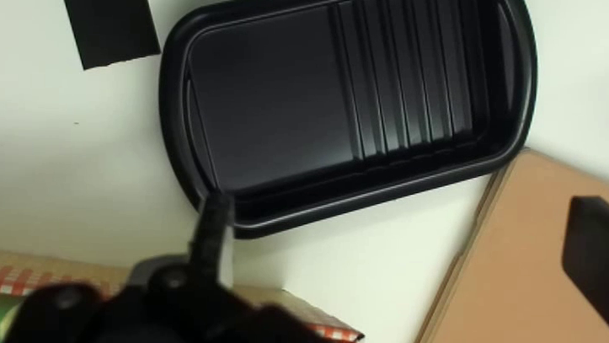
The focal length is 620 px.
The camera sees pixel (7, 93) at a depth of 14.9 inches.
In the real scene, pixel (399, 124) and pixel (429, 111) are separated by 0.9 inches, point to point.
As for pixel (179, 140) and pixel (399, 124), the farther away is pixel (399, 124).
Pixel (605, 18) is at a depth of 18.3 inches.
